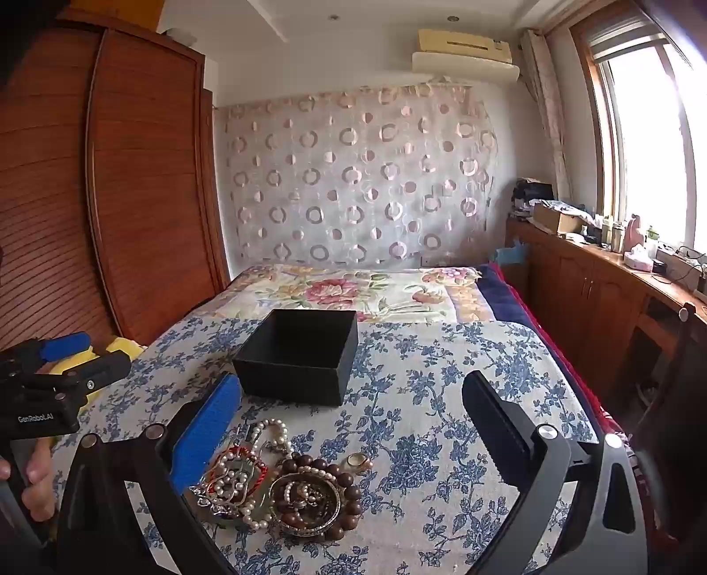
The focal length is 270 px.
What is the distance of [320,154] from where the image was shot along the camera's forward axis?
193.6cm

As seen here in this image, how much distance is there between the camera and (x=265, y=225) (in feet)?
7.26

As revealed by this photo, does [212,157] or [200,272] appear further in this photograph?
[212,157]

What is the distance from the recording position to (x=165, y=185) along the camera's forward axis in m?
0.94

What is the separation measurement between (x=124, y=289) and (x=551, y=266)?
2203mm

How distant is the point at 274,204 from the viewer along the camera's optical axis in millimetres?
2130

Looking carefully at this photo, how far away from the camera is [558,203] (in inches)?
53.78

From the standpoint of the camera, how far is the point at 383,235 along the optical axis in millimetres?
2155

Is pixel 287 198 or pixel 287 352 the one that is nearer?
pixel 287 352

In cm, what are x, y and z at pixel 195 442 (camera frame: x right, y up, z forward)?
(-5.2, -4.8, 7.1)

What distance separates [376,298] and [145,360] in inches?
38.64

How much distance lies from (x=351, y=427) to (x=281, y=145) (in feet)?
7.35

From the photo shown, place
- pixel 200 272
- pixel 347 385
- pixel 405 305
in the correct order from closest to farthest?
pixel 347 385 < pixel 405 305 < pixel 200 272

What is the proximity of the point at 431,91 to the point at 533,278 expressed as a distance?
161.9cm

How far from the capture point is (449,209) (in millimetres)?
1993

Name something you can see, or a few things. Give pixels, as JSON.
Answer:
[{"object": "round metal bangle", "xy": [305, 498]}, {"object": "ring", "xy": [359, 461]}, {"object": "dark wooden bead bracelet", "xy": [353, 507]}]

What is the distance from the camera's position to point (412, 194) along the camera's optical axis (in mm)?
1997

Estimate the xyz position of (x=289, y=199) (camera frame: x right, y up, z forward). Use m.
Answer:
(-0.516, 0.815, 2.103)
